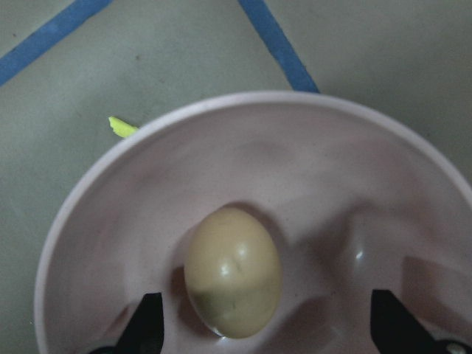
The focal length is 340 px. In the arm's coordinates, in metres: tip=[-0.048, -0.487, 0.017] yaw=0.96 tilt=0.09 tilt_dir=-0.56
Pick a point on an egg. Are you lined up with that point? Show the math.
Egg: at (231, 272)
Spot straight below the gripper: (264, 300)
Offset right in the picture: about -0.015 m
Offset up in the picture: about 0.021 m
Picture right, in the arm's axes = (cos(yaw), sin(yaw)) = (cos(0.96), sin(0.96)) = (0.574, 0.819)
Picture up, in the arm's axes = (-sin(yaw), cos(yaw)) = (-0.819, 0.574)
Move = offset right * picture right + offset up * picture up = -0.015 * (0.574, 0.819) + 0.021 * (-0.819, 0.574) = (-0.026, 0.000) m
Goal = tip + move = (-0.048, -0.487) + (-0.026, 0.000) = (-0.074, -0.487) m
Distance to move = sqrt((-0.026)^2 + 0.000^2) = 0.026 m
Lined up (within 0.02 m)? 0.026 >= 0.02, so no
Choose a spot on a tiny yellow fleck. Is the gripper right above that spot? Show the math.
Tiny yellow fleck: at (122, 127)
Spot straight below the gripper: (264, 300)
Offset right in the picture: about -0.068 m
Offset up in the picture: about 0.079 m
Picture right, in the arm's axes = (cos(yaw), sin(yaw)) = (cos(0.96), sin(0.96)) = (0.574, 0.819)
Picture up, in the arm's axes = (-sin(yaw), cos(yaw)) = (-0.819, 0.574)
Move = offset right * picture right + offset up * picture up = -0.068 * (0.574, 0.819) + 0.079 * (-0.819, 0.574) = (-0.104, -0.010) m
Goal = tip + move = (-0.048, -0.487) + (-0.104, -0.010) = (-0.152, -0.497) m
Distance to move = sqrt((-0.104)^2 + (-0.010)^2) = 0.104 m
Lined up (within 0.02 m)? 0.104 >= 0.02, so no
